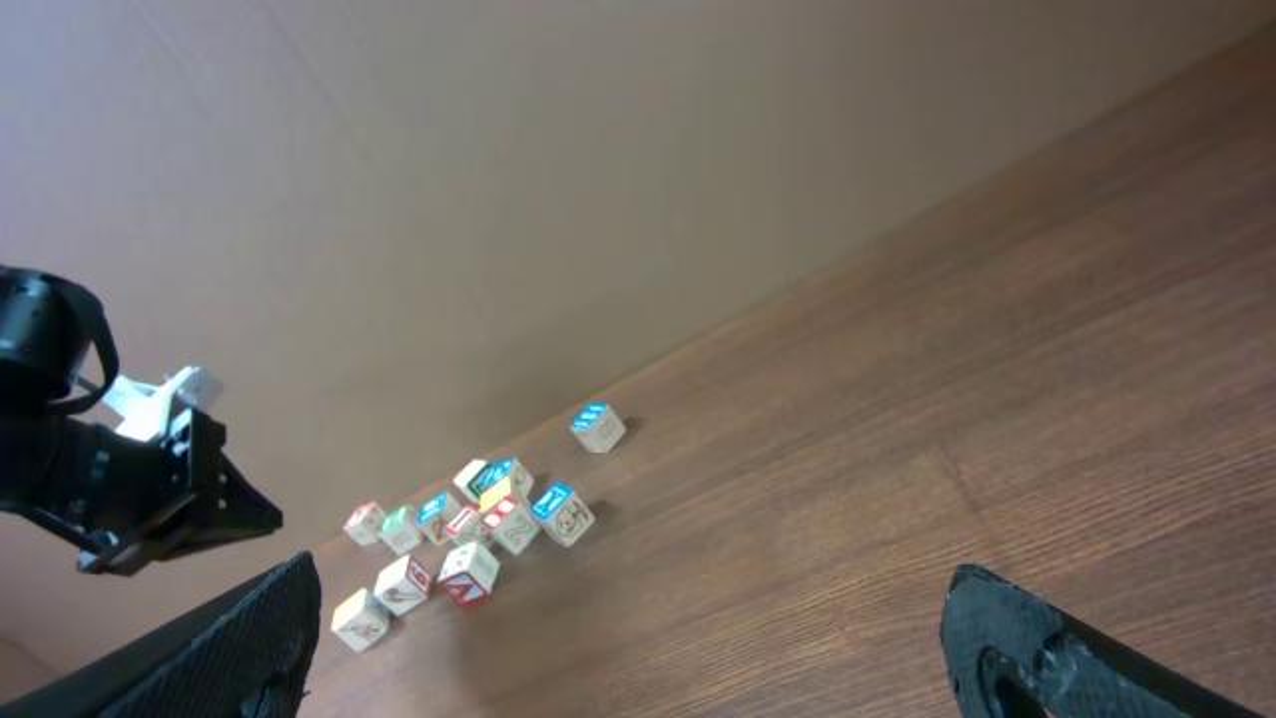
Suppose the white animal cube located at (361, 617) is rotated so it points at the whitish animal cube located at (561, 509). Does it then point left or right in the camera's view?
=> Right.
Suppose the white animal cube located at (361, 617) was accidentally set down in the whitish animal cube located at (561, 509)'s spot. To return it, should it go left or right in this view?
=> Left.
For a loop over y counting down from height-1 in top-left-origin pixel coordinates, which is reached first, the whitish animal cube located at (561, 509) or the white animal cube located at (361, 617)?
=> The white animal cube.
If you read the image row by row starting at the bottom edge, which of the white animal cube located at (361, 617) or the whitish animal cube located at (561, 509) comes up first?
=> The white animal cube.
